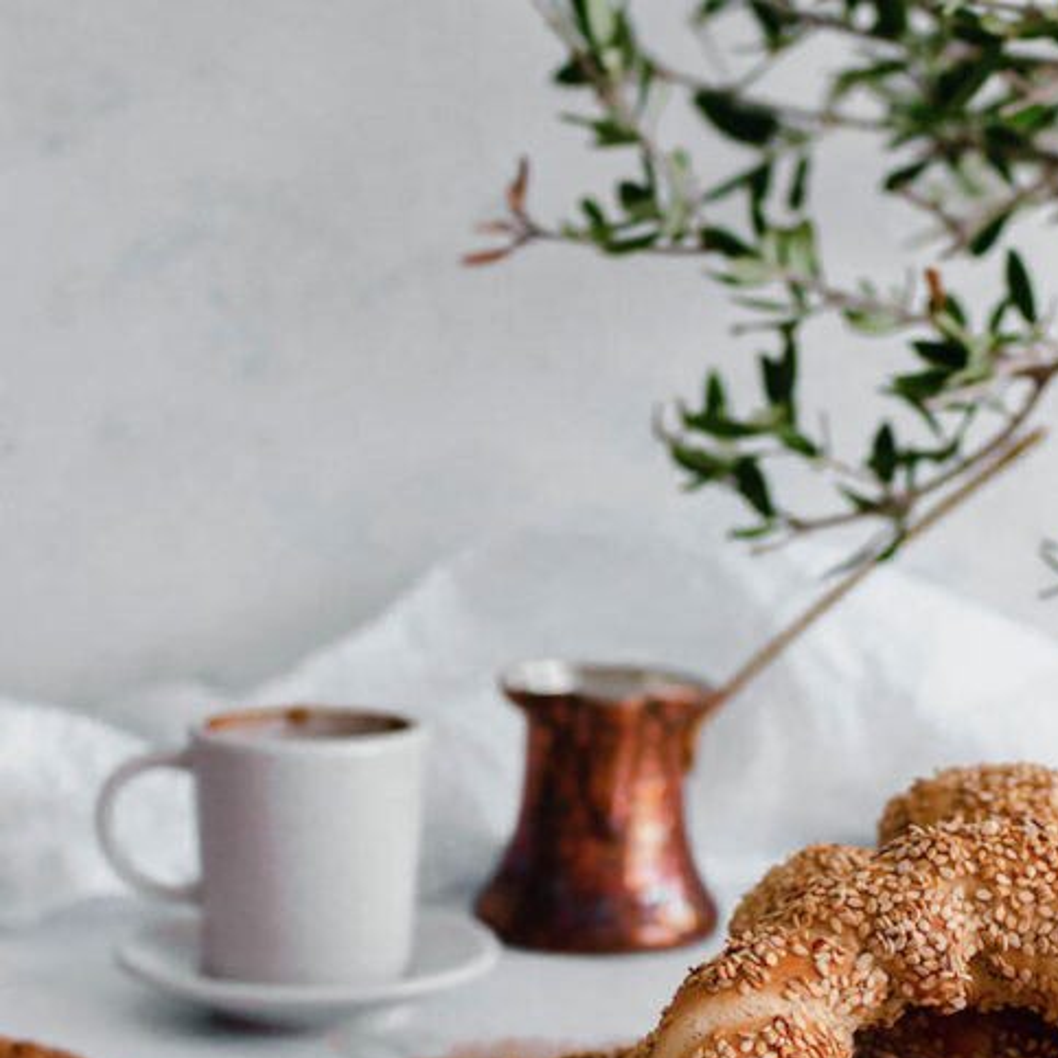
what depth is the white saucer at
The white saucer sits 789 millimetres from the camera.
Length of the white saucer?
The object referred to as the white saucer is roughly 96 millimetres long.
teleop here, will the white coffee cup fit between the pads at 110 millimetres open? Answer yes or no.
Yes
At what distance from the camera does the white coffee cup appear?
Seen from the camera, the white coffee cup lies at a depth of 795 millimetres.
